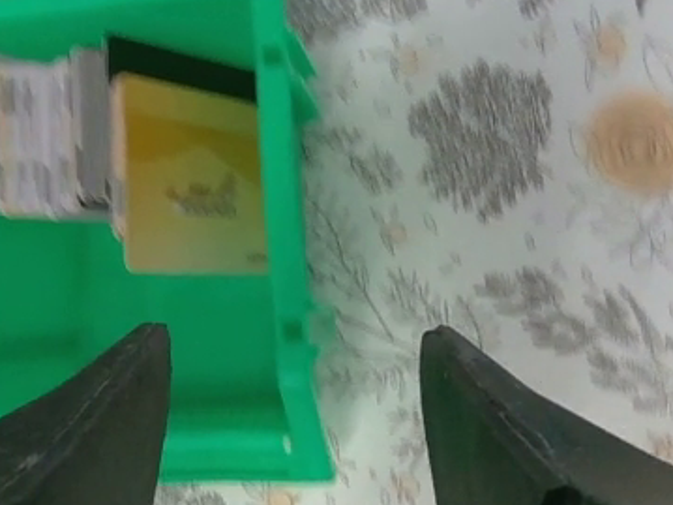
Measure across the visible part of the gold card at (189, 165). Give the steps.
Real size ≈ 6.7 cm
Opposite edges: (188, 88), (191, 274)
Size in pixels = sqrt((191 - 188)^2 + (274 - 88)^2) = 186 px
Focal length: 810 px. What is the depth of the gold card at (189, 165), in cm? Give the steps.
Depth = focal length * real size / size in pixels = 810 * 6.7 / 186 = 29.2 cm
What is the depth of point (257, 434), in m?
0.287
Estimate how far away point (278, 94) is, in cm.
26.2
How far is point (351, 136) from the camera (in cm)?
33.6
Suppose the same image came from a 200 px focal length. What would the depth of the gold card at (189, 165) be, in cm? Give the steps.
Depth = focal length * real size / size in pixels = 200 * 6.7 / 186 = 7.2 cm
